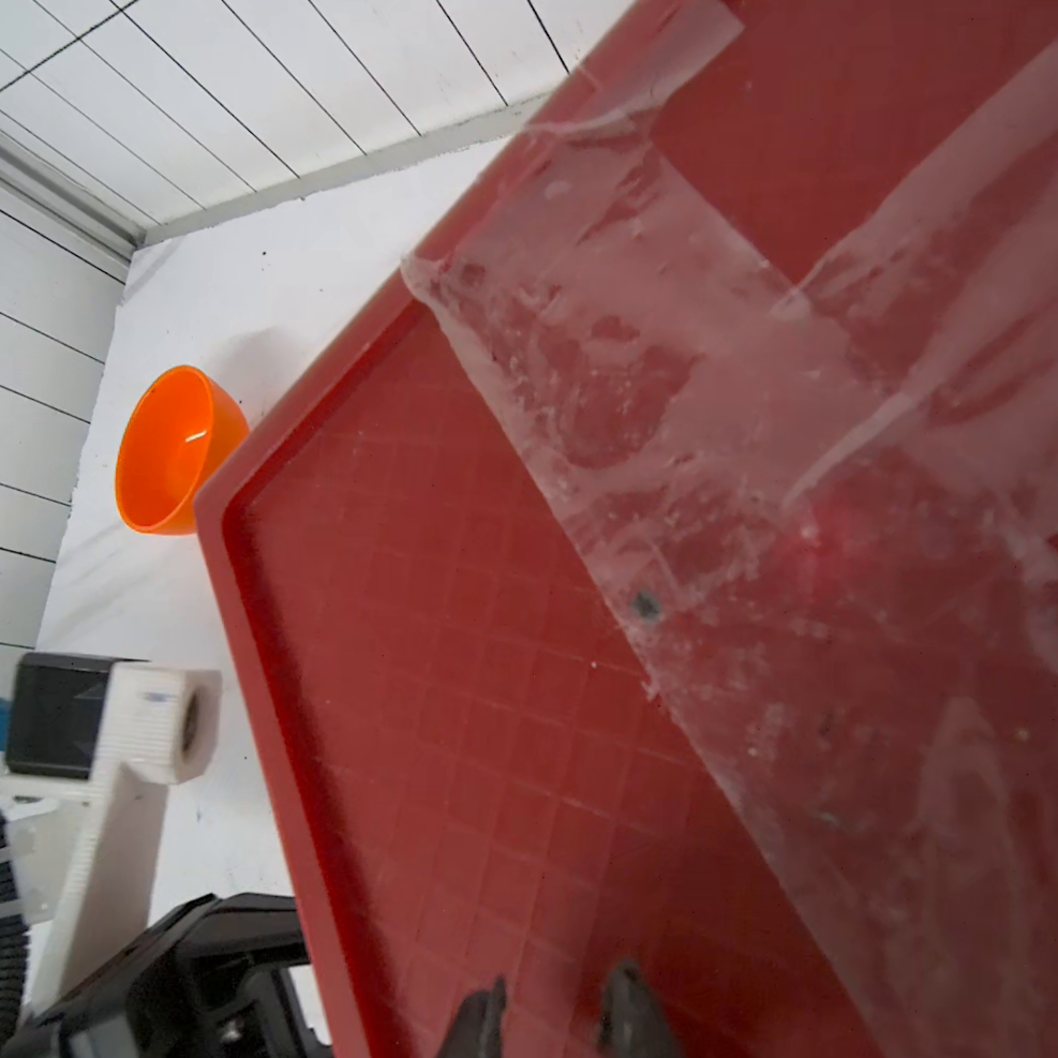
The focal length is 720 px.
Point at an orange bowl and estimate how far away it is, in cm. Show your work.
Location: (169, 420)
Endpoints: (130, 528), (213, 383)
Span in the image = √((213 − 130)² + (528 − 383)²) = 167 px
Actual span ≈ 11.2 cm
Depth = focal length × actual span ÷ span in the image = 720 × 11.2 ÷ 167 = 48.3 cm
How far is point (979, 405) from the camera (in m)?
0.09
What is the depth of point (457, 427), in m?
0.14
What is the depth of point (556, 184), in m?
0.14
